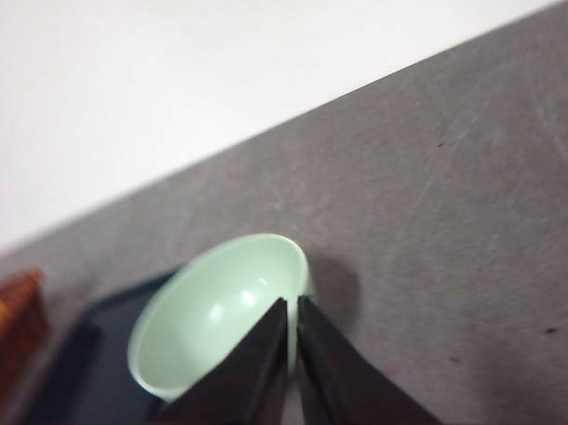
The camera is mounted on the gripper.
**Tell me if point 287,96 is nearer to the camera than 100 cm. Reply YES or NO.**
YES.

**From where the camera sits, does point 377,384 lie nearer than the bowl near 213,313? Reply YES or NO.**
YES.

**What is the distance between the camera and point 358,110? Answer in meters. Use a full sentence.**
From where the picture was taken, point 358,110 is about 0.614 m away.

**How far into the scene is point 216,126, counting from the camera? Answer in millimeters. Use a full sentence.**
Point 216,126 appears at a camera distance of 735 mm.

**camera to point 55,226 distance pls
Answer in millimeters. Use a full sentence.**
Point 55,226 is at a depth of 861 mm.

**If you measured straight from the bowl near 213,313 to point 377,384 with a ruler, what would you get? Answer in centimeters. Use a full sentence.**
The direct distance between the bowl near 213,313 and point 377,384 works out to 29.4 cm.

